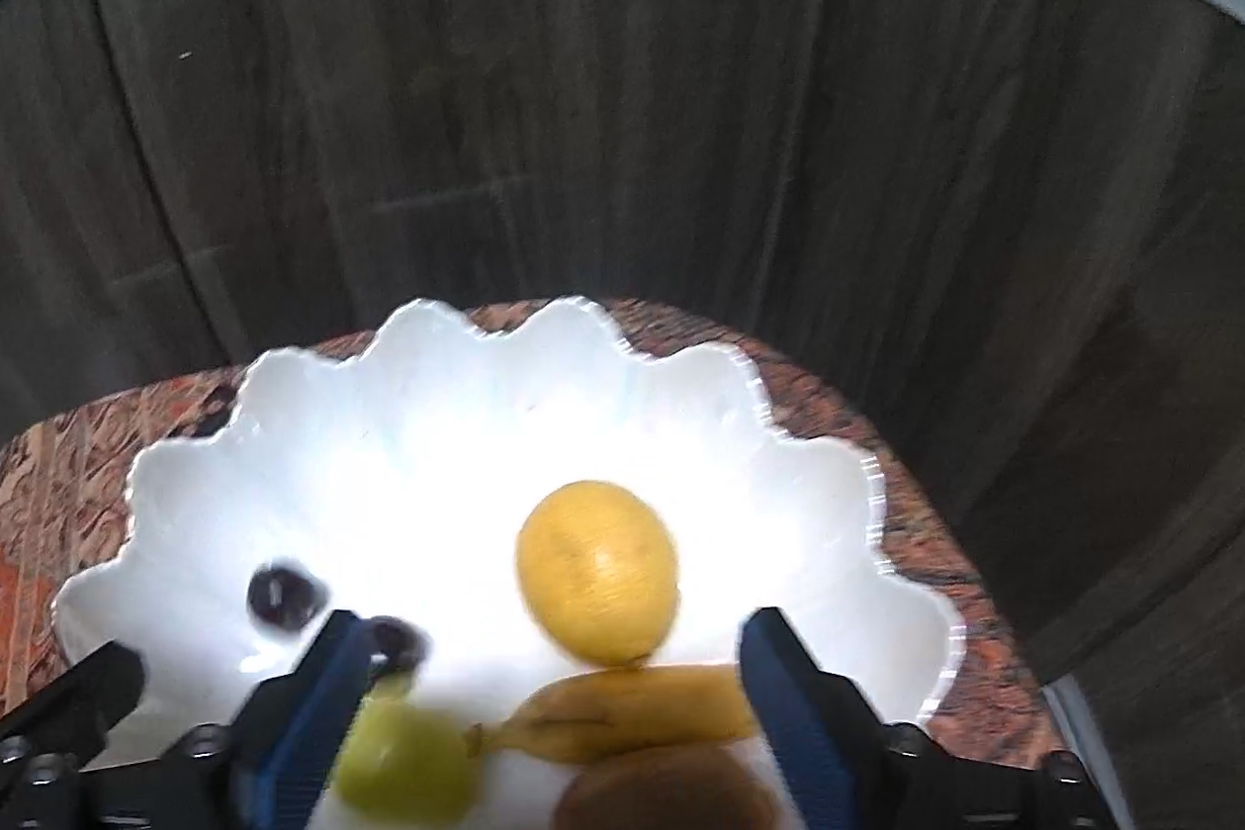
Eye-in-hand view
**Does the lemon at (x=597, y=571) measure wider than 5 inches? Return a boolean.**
false

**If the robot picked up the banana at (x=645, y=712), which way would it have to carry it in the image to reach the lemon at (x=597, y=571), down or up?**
up

